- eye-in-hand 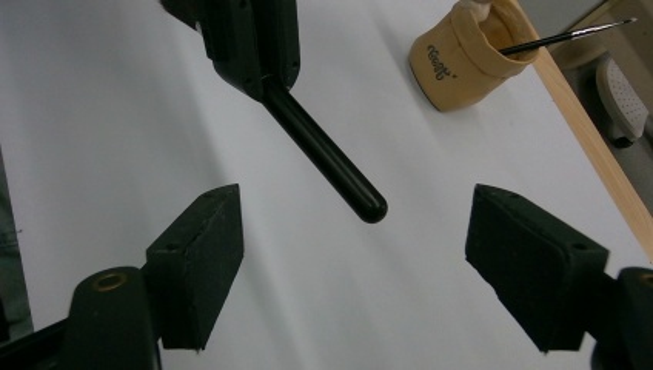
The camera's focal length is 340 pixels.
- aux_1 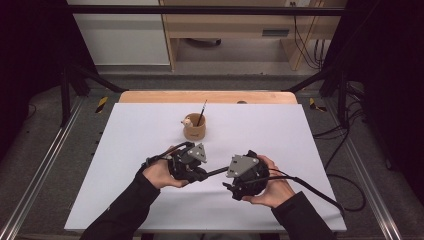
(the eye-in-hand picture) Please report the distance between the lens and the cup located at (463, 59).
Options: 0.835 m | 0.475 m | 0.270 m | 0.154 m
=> 0.270 m
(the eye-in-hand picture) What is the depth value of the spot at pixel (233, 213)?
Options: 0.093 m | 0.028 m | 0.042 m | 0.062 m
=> 0.093 m
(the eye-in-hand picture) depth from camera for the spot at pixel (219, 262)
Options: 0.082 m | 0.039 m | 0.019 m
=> 0.082 m
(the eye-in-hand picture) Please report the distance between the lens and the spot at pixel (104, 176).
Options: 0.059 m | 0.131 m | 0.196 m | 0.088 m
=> 0.196 m
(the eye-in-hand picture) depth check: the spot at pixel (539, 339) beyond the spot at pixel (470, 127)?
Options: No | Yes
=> No
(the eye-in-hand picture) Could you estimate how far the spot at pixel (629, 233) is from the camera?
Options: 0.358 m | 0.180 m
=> 0.358 m
